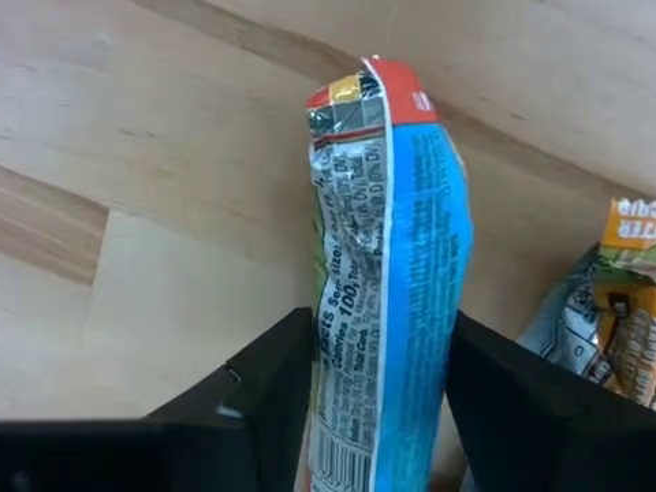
How far away from the viewer does the spot at (313, 455) sit? Answer in cm. Round it. Digits only.
Answer: 10
Measure how far the spot at (612, 64) and the spot at (618, 381) are from each other. Answer in cm. Round it. Digits only.
Answer: 7
Can you tell how far the spot at (75, 164) is from the camera? Answer in cm. Round it. Digits only.
Answer: 10
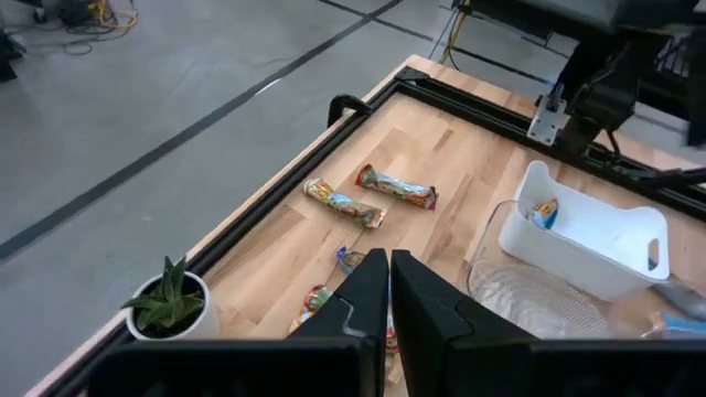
How far away from the viewer does the spot at (255, 87) sit? Answer in cm. Round it. Digits only.
Answer: 221
Measure how far the spot at (410, 362) and the spot at (602, 22) are from each other. Answer in cm. Round it. Digits only.
Answer: 100
Can you tell how far the spot at (493, 67) is from the camera? Answer in cm. Round it. Digits only.
Answer: 273
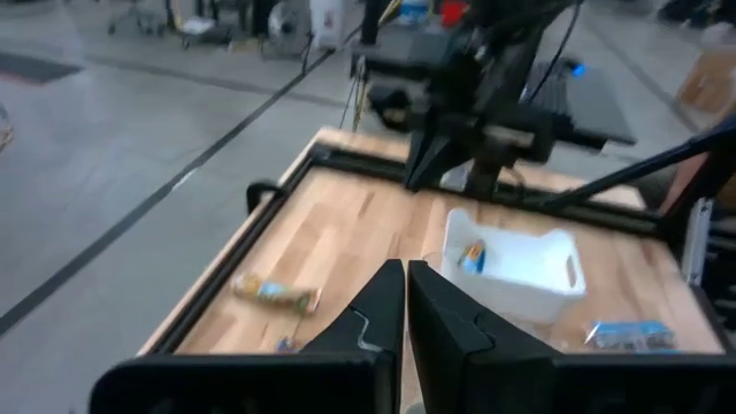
How far away from the viewer does the spot at (194, 337) sit? Answer in cm. Round it. Digits only.
Answer: 48
Measure how far the spot at (194, 337) and the spot at (5, 285) are from each other. Answer in cm. Round it. Digits only.
Answer: 164
Can you tell how far the spot at (683, 335) is from the camera? Answer in cm. Round it. Digits only.
Answer: 54
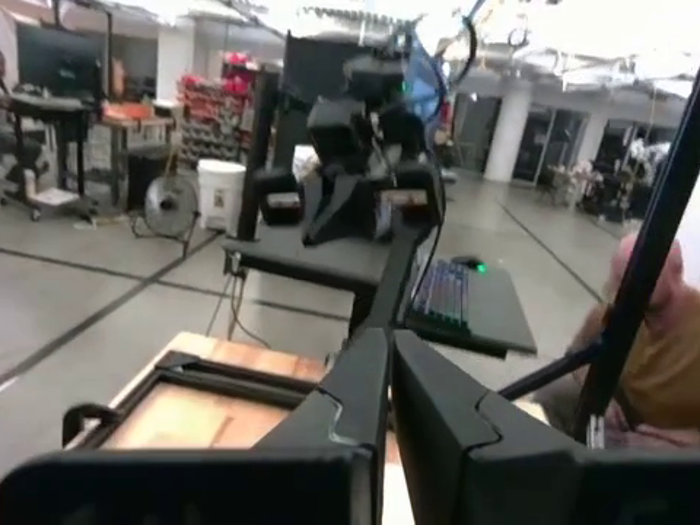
How far away from the viewer does the spot at (600, 183) sit? Answer in cm. Round it. Digits only.
Answer: 427
Measure how far the spot at (31, 328) and the spot at (600, 183) are from each other. Answer in cm. Round it. Digits only.
Answer: 443
Can you tell how far the spot at (31, 328) is from the camera? Answer in cm. Round it. Digits only.
Answer: 224
